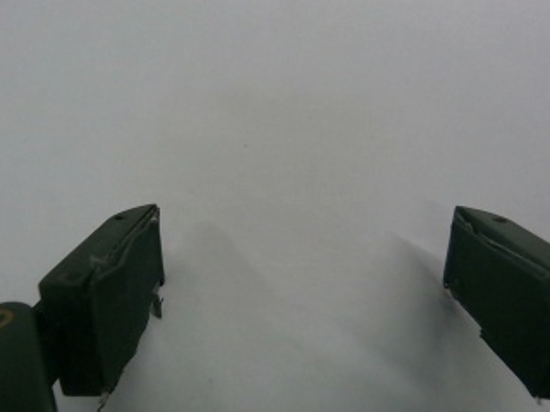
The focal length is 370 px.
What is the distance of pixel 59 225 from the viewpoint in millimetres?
110

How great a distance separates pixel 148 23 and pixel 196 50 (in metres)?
0.03

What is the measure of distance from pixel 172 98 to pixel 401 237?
9.3 cm

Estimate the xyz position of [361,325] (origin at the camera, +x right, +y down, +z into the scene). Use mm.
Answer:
(23, 32, 101)

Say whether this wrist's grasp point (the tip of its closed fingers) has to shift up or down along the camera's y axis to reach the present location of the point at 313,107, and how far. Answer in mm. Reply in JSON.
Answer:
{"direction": "up", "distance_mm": 43}

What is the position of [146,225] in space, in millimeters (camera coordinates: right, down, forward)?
(-26, 4, 76)

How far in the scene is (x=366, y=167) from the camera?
0.13 m

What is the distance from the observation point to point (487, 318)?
0.253 feet

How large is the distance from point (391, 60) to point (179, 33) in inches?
3.46

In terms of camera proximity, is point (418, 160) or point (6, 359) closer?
point (6, 359)

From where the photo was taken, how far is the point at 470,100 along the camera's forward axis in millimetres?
144

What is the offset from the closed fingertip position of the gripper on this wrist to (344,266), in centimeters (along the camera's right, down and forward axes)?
(1.2, 1.1, -0.4)

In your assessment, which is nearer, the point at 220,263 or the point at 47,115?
the point at 220,263

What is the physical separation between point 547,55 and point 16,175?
0.21 m

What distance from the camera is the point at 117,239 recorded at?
0.221 ft

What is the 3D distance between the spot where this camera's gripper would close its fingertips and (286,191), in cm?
1.4

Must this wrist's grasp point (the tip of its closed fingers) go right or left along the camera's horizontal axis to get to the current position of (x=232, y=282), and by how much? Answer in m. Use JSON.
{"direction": "left", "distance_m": 0.020}

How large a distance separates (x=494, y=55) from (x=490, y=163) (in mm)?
59

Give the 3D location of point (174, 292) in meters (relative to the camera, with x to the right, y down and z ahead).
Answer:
(-0.028, 0.024, 0.102)

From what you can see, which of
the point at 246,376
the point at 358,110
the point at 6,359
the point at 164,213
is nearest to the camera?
the point at 6,359

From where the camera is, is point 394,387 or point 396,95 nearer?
point 394,387

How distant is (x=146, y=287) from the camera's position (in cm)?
7.7

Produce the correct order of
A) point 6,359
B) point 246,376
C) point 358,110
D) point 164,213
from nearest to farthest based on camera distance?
point 6,359 < point 246,376 < point 164,213 < point 358,110

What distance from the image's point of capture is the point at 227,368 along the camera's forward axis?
0.09m

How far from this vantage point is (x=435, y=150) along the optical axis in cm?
13.1

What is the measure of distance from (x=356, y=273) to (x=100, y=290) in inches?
2.80

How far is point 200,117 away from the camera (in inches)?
5.21
